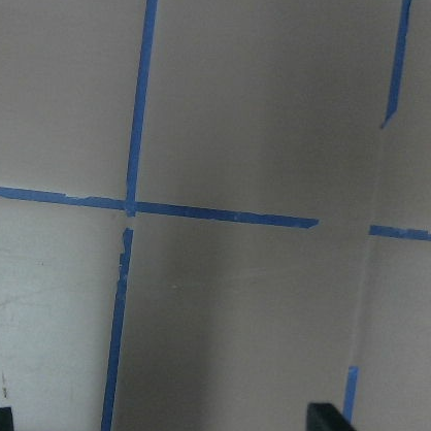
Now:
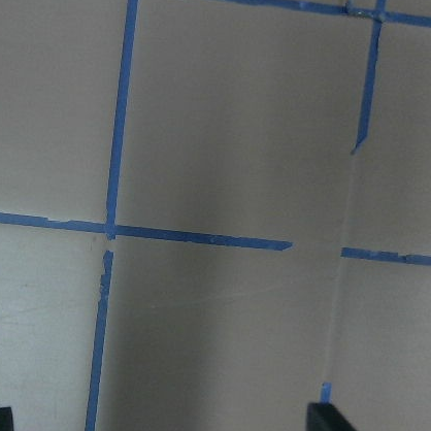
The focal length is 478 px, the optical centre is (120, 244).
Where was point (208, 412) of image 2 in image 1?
[232, 398]
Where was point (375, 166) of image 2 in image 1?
[404, 141]
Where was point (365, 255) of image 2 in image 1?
[394, 233]
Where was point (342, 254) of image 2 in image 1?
[371, 232]
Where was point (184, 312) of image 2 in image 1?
[206, 293]
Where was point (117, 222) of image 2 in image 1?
[137, 198]
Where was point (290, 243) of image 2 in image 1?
[316, 221]
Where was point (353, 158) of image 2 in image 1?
[381, 133]
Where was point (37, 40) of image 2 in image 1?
[55, 10]
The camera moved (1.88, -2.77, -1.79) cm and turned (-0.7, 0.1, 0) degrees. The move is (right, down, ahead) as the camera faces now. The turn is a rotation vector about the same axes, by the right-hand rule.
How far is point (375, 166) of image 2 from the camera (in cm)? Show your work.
Same point in image 1: (404, 141)
Lens distortion: small
Without the rotation = (404, 141) rotated by (0.7, -0.1, 0) degrees = (404, 135)
Parallax in y = 135 - 166 = -31 px
Pixels from centre = 135 - 244 = -109 px
Depth = (focal length · move down - pixels from centre · move ahead) / parallax = (478 · (-2.77) - (-109) · (-1.79)) / (-31) = (-1324.06 - 195.11) / (-31) = -1519.17 / (-31) = 49.0 cm
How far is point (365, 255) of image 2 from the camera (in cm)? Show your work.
Same point in image 1: (394, 233)
Lens distortion: small
Without the rotation = (394, 233) rotated by (0.7, -0.1, 0) degrees = (393, 227)
Parallax in x = 393 - 365 = 28 px
Pixels from centre = 393 - 120 = 273 px
Depth = (focal length · move right - pixels from centre · move ahead) / parallax = (478 · 1.88 - 273 · (-1.79)) / 28 = (898.64 - (-488.67)) / 28 = 1387.31 / 28 = 49.5 cm
